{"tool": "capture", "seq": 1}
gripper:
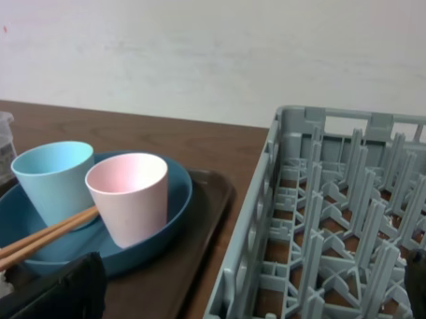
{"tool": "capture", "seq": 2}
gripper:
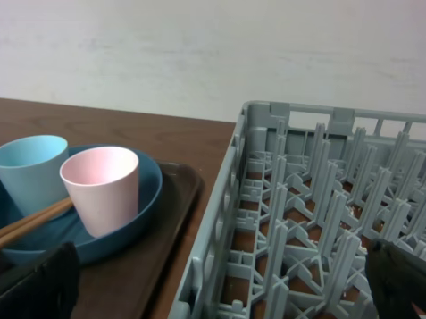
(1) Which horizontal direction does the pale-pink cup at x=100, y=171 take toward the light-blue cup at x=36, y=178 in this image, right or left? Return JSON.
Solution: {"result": "left"}
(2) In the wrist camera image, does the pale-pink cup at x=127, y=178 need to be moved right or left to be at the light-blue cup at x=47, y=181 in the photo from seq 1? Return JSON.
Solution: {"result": "left"}
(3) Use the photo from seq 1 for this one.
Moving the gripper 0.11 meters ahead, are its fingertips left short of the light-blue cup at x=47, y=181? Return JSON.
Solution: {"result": true}
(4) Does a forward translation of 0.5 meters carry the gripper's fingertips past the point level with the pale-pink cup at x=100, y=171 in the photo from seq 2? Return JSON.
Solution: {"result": true}
